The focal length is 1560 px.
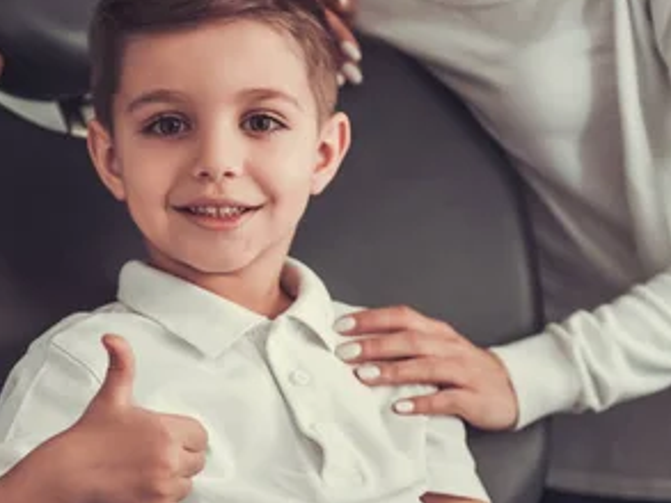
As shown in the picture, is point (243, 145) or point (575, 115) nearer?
point (243, 145)

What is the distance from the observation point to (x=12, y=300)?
3.58 ft

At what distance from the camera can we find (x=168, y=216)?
1.02 metres

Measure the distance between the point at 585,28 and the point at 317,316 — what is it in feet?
1.12

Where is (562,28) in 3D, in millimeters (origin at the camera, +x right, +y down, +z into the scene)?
(176, -173, 1240)

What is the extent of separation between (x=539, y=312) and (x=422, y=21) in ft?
0.85

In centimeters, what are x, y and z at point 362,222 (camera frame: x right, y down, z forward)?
(2, -2, 124)

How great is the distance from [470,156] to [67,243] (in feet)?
1.11

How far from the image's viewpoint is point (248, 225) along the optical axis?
1.02 metres

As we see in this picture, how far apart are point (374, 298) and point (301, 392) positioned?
8.2 inches

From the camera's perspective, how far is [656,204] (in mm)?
1240

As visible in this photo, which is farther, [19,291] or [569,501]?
[569,501]

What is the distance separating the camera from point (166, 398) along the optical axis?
0.99m

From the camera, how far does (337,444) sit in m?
1.01

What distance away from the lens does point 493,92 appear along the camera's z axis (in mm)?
1274

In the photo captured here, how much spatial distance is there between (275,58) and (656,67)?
0.35m

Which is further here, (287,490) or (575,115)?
(575,115)

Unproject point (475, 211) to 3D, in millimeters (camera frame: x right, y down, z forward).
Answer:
(111, -32, 1257)

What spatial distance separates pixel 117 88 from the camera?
3.44 feet

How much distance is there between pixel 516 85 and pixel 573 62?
0.15ft

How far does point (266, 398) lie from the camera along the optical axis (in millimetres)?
1016
